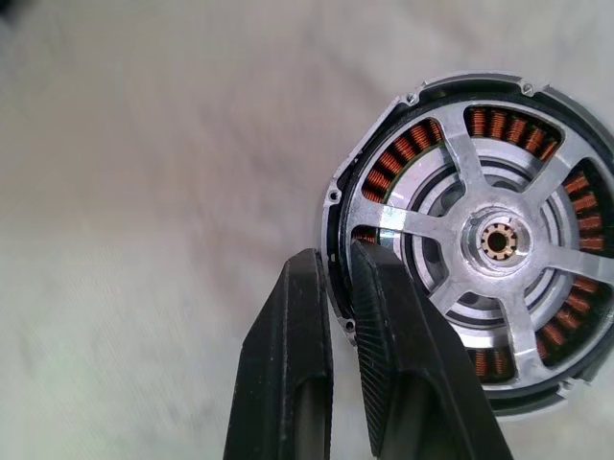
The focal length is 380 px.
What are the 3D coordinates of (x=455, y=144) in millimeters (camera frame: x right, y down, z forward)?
(42, -24, 104)

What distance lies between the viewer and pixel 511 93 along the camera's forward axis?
10.5 cm

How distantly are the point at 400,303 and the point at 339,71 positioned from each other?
11.5 centimetres

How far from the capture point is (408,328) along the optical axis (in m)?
0.06

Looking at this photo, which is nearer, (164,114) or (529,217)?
(529,217)

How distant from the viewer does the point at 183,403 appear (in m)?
0.12

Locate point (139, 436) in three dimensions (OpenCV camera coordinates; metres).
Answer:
(-0.052, 0.065, 0.118)

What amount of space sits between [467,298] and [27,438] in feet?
0.46

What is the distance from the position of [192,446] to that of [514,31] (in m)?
0.20

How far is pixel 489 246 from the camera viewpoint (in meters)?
0.10

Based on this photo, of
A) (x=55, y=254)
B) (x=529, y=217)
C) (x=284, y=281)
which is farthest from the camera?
(x=55, y=254)

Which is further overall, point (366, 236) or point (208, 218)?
point (208, 218)

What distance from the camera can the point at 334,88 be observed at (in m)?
0.15

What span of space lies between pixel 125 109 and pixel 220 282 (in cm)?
8.2

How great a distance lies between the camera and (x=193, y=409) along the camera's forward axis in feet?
0.40

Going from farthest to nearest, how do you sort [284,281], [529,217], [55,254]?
[55,254] > [529,217] > [284,281]

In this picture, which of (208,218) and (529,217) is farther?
(208,218)

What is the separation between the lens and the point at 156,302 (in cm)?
13.1

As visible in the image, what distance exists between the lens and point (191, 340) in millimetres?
128

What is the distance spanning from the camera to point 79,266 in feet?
0.43

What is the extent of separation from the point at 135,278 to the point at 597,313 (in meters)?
0.14

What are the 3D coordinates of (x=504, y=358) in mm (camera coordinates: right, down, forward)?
(56, 36, 104)

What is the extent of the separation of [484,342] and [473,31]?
13.1 centimetres
